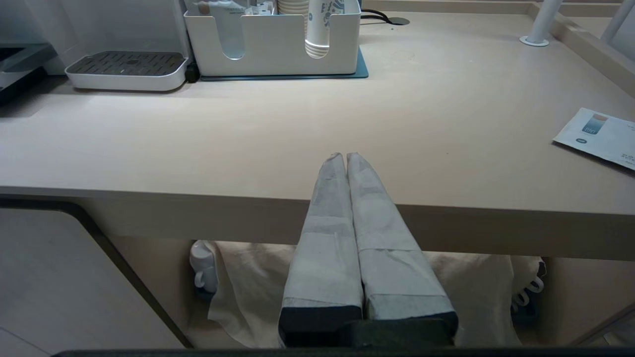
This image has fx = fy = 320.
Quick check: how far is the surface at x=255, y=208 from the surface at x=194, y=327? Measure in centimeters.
I'd say 53.0 cm.
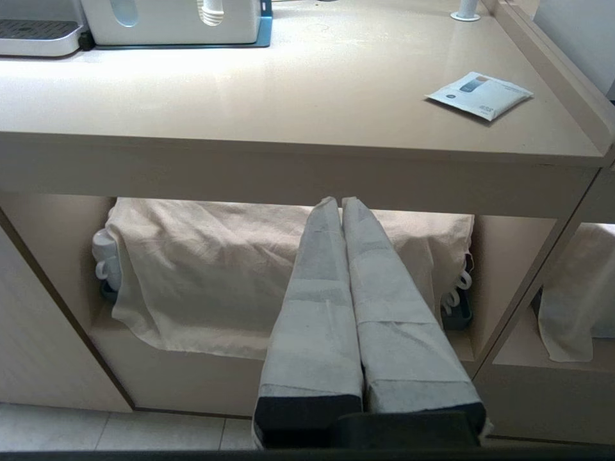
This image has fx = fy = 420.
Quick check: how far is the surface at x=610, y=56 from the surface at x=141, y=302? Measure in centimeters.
I'd say 90.2 cm.
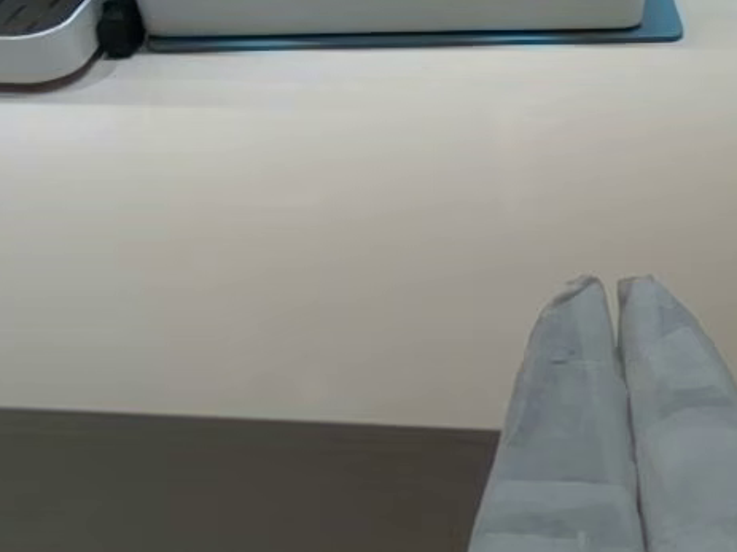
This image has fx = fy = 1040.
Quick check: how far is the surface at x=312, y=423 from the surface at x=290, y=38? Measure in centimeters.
I'd say 29.5 cm.
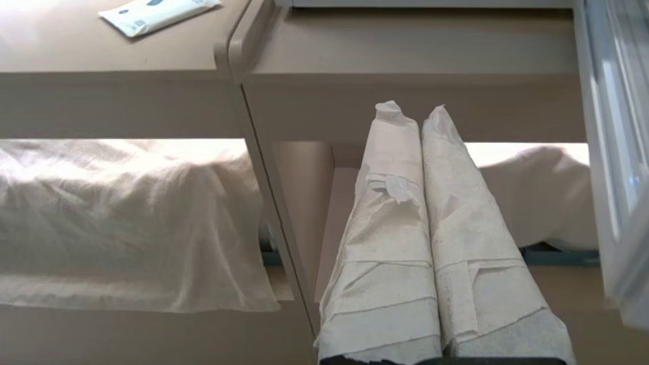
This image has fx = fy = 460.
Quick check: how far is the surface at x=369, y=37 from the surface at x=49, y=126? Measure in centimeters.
I'd say 40.1 cm.
